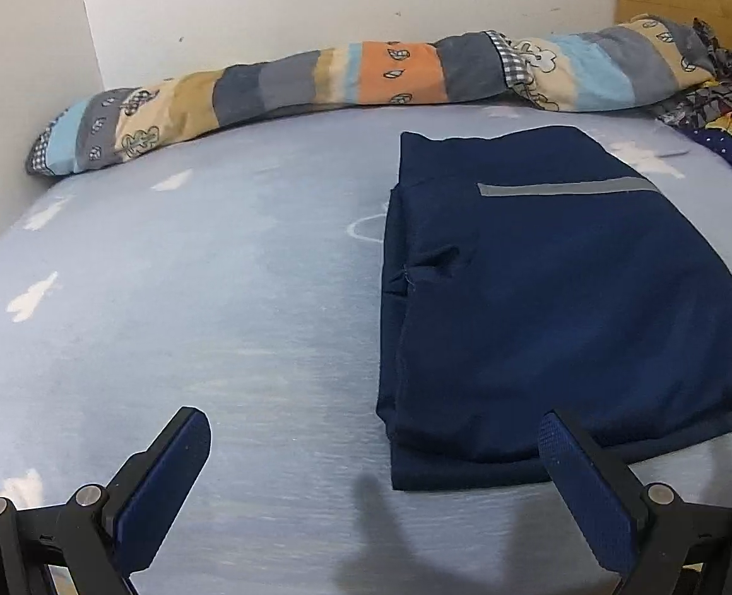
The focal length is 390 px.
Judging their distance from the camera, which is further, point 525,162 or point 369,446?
point 525,162

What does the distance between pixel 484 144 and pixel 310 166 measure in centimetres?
24.1

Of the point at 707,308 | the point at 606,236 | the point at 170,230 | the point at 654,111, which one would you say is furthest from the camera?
the point at 654,111

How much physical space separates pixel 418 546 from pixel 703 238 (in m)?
0.306

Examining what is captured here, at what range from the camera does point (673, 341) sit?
0.172m

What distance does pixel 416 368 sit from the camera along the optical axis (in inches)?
6.86

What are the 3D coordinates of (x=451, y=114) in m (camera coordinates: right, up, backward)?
(0.158, 0.341, -0.655)

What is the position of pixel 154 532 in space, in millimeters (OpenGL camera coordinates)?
(-49, -54, -67)

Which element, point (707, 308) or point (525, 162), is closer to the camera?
point (707, 308)

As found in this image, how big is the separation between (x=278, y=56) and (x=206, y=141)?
59.7 cm

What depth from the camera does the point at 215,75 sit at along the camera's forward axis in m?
0.718

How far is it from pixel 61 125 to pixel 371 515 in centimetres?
111.8

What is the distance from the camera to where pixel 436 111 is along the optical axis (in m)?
0.676

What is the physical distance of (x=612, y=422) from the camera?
0.526ft

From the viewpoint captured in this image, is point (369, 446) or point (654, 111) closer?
point (369, 446)

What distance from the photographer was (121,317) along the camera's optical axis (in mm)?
302

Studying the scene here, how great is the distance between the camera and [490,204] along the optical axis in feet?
0.884

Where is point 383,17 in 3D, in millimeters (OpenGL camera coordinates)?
(51, 903, -1020)

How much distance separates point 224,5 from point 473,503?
1.403 metres

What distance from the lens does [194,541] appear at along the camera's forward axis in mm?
164

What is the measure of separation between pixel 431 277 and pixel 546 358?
7.7 centimetres

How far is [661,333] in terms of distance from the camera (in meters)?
0.177

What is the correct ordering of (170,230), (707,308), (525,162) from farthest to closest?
(170,230)
(525,162)
(707,308)
